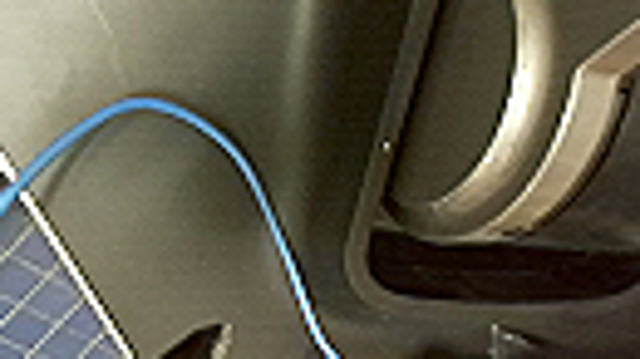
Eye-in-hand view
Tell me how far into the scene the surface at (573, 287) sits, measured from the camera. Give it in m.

around 0.273 m

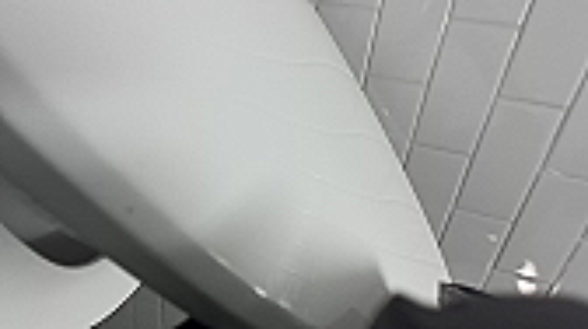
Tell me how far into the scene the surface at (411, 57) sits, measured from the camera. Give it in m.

around 0.380 m

